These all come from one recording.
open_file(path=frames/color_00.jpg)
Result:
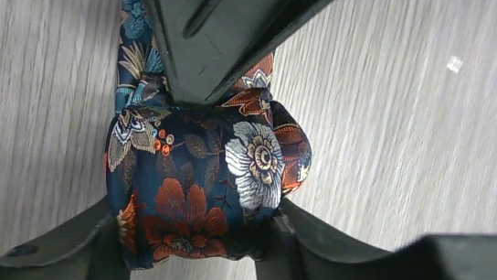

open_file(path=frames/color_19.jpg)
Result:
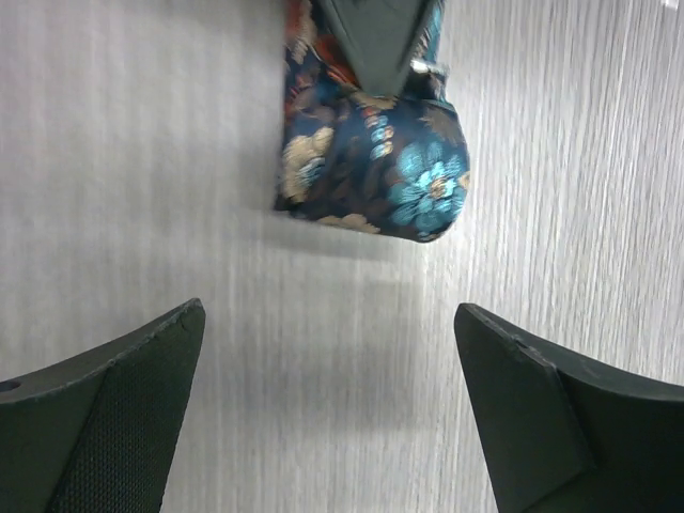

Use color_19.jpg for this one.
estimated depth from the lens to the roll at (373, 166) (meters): 0.134
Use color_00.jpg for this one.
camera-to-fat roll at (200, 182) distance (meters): 0.105
